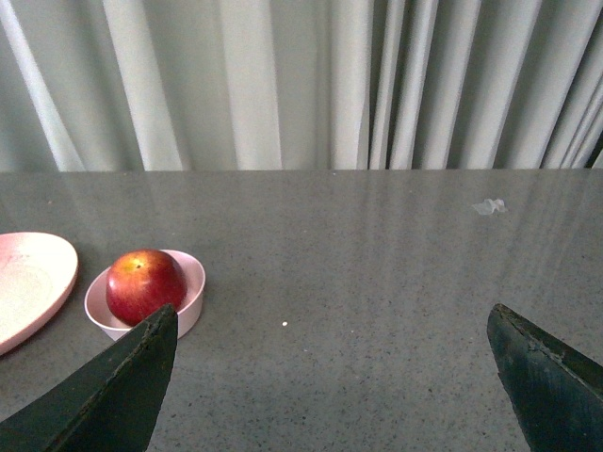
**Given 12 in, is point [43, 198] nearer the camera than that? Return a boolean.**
False

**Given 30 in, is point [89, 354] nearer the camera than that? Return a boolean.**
True

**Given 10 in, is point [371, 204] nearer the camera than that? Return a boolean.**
False

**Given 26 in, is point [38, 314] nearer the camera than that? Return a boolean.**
True

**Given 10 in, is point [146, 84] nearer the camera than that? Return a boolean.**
False

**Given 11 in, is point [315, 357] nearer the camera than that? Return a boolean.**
False

